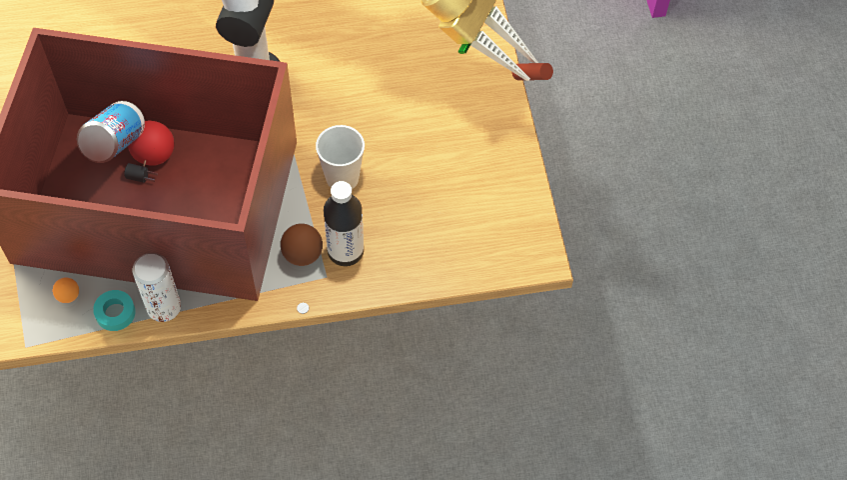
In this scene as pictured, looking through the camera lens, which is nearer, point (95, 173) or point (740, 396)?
point (95, 173)

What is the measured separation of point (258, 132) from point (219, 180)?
0.102 m

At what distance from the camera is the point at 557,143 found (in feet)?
9.784

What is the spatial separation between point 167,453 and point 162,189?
677mm

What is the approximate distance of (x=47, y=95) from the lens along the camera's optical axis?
83.65 inches

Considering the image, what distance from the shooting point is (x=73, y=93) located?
7.141ft

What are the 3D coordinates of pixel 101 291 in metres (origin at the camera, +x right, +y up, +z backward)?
(-0.504, -0.080, -2.077)

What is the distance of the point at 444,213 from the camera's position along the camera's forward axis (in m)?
2.156

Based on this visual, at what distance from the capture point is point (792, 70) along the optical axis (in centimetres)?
309.1

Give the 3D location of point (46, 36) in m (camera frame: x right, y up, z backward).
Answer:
(-0.581, 0.313, -2.048)

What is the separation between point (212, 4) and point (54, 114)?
364 mm

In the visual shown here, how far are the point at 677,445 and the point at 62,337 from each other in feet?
4.083

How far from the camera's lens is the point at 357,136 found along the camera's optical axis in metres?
2.118

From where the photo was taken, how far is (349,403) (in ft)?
8.763

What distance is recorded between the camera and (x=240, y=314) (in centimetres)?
206.2

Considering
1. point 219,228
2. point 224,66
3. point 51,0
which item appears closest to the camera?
point 219,228

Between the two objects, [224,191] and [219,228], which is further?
[224,191]
